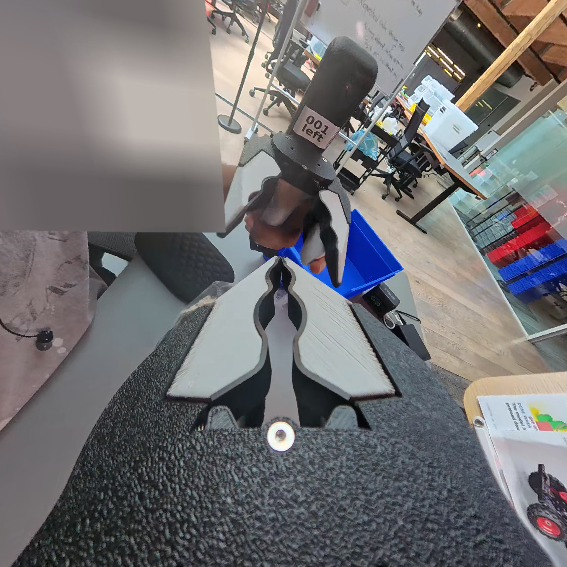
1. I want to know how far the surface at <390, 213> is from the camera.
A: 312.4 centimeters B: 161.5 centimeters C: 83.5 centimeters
A
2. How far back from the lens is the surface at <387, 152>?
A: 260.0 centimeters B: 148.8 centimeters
A
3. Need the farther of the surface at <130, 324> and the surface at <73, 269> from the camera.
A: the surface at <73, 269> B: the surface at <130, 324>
B
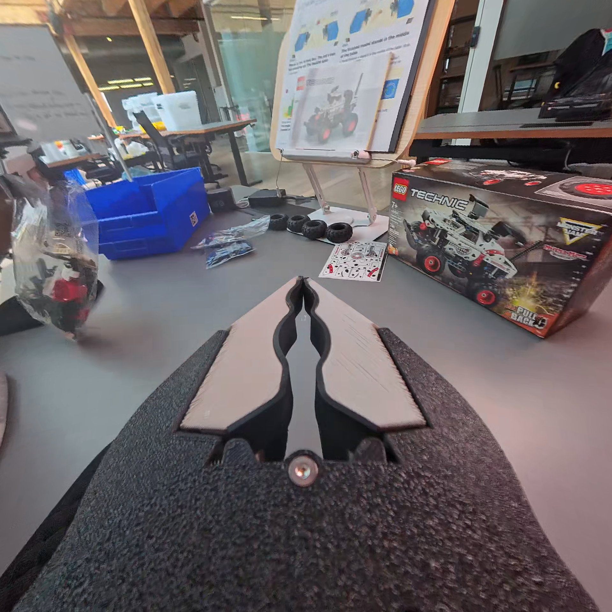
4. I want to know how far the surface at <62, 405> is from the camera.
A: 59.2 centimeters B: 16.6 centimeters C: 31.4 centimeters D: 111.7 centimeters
C
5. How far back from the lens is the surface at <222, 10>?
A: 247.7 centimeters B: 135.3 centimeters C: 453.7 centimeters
C
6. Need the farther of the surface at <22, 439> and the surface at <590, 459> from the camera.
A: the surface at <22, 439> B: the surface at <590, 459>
A
